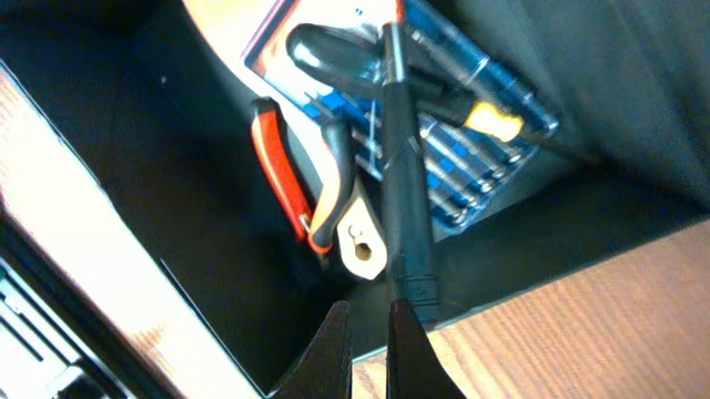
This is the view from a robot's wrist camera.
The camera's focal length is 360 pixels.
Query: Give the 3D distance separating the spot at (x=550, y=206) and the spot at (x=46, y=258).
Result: Around 34.0 cm.
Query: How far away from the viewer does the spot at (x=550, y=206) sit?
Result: Somewhere near 16.8 cm.
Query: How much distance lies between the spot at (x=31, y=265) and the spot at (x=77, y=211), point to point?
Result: Roughly 6.1 cm.
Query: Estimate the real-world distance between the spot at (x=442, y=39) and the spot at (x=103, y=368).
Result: approx 31.7 cm
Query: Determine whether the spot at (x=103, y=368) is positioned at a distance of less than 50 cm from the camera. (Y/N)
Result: Y.
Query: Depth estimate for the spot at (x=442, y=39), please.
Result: 15.5 cm, roughly.
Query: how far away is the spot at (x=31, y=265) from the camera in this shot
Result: That's 26.2 cm.
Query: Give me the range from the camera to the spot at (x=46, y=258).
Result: The spot at (x=46, y=258) sits about 26.7 cm away.
